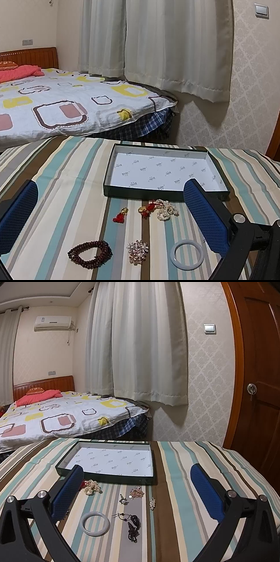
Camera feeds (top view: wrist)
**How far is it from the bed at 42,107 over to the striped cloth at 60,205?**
roughly 60.1 cm

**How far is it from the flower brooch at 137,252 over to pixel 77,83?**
roughly 137.5 cm

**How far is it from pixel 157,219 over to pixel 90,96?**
roughly 85.8 cm

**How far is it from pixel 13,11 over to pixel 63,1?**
roughly 78.6 cm

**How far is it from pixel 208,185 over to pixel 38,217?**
roughly 44.8 cm

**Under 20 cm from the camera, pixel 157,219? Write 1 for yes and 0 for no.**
0

